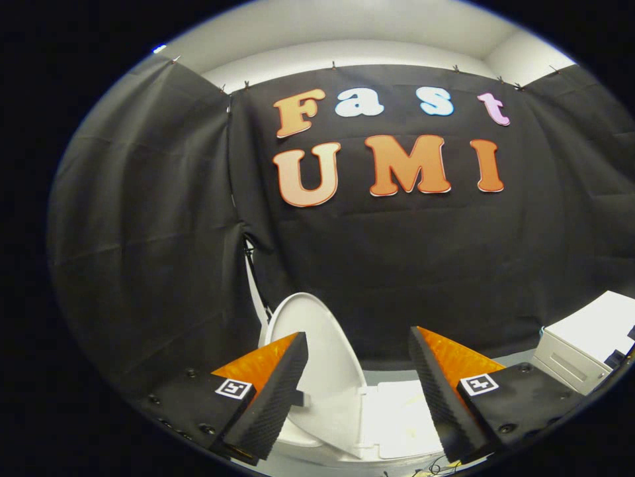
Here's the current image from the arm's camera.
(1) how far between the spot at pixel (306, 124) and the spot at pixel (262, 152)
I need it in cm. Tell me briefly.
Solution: Somewhere around 31.5 cm.
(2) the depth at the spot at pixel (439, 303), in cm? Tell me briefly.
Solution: 103.3 cm, roughly.
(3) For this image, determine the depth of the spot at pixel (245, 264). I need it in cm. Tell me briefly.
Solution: About 126.2 cm from the camera.
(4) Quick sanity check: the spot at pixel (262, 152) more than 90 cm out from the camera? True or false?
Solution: true
